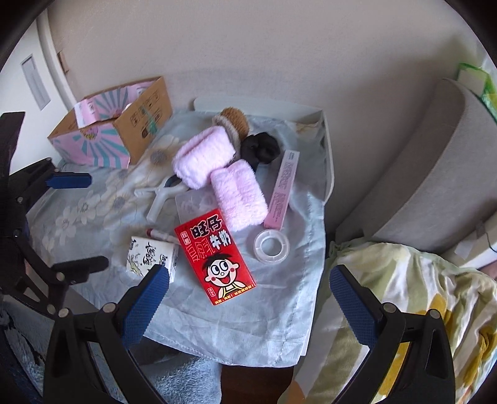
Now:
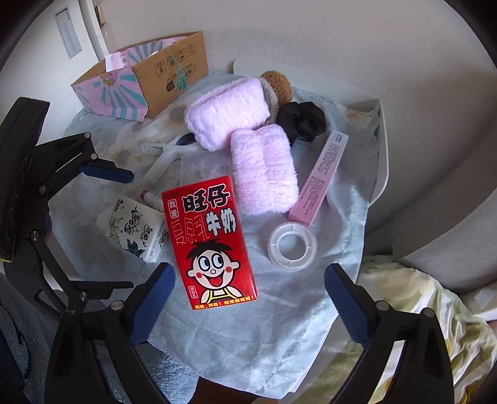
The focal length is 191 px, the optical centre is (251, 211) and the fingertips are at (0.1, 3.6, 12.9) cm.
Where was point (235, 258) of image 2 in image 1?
[235, 261]
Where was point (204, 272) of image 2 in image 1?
[216, 276]
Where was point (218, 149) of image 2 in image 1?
[201, 187]
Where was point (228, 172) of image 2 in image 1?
[213, 204]
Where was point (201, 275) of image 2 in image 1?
[214, 278]
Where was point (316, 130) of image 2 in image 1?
[272, 155]
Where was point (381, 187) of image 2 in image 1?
[330, 187]
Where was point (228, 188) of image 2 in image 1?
[220, 216]
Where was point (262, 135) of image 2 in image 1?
[233, 171]
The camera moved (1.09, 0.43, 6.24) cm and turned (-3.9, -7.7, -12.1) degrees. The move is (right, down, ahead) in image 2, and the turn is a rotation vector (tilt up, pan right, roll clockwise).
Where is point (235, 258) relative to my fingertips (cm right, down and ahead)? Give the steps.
In image 1: (235, 261)
Lens distortion: small
Corrected for the turn = (235, 261) rotated by (3.9, 7.7, 12.1) degrees = (252, 245)
Shift in x = 252 - 235 = 17 px
Pixels from centre = 252 - 251 = 1 px
Depth = (focal length * move right - pixels from centre * move ahead) / shift = (191 * 1.09 - 1 * 6.24) / 17 = (208.19 - 6.24) / 17 = 201.95 / 17 = 11.9 cm
Right of the camera = (x - centre x) * depth / focal length = (235 - 251) * 11.9 / 191 = -1.0 cm
Down from the camera = (y - centre y) * depth / focal length = (258 - 211) * 11.9 / 191 = 2.9 cm
Offset = (right, down, depth) - fingertips = (-1.0, 2.9, 11.9) - (0.1, 3.6, 12.9) = (-1.1, -0.7, -1.0) cm
Between the fingers? yes
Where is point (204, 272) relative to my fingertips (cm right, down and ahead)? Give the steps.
In image 1: (216, 276)
Lens distortion: small
Corrected for the turn = (216, 276) rotated by (3.9, 7.7, 12.1) degrees = (231, 255)
Shift in x = 231 - 204 = 27 px
Pixels from centre = 231 - 251 = -20 px
Depth = (focal length * move right - pixels from centre * move ahead) / shift = (191 * 1.09 - (-20) * 6.24) / 27 = (208.19 - (-124.8)) / 27 = 332.99 / 27 = 12.3 cm
Right of the camera: about -3.2 cm
Down from the camera: about 4.2 cm
Offset = (right, down, depth) - fingertips = (-3.2, 4.2, 12.3) - (0.1, 3.6, 12.9) = (-3.3, 0.6, -0.6) cm
Between the fingers? maybe
